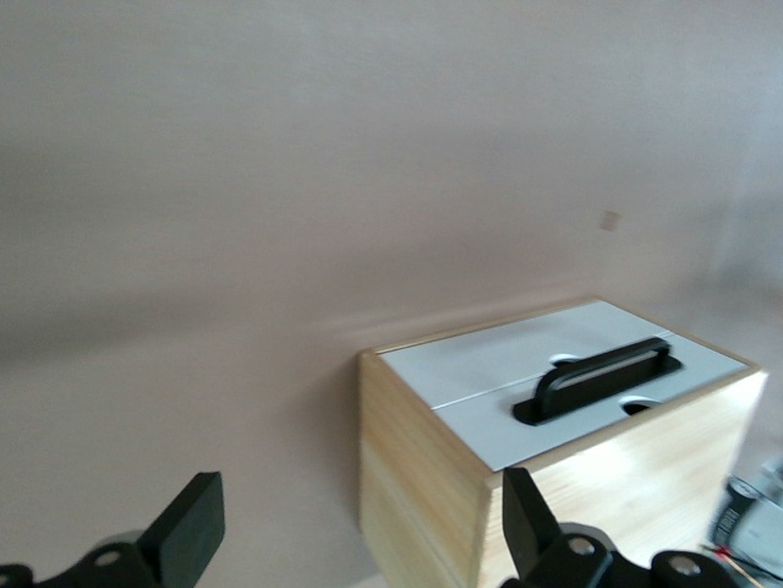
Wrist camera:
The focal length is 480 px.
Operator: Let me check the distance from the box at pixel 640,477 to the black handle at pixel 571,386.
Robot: 10.4 cm.
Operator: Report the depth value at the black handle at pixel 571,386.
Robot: 38.7 cm.
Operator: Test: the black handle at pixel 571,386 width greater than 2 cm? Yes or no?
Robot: Yes.
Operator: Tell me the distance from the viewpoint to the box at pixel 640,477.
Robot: 40.1 cm.
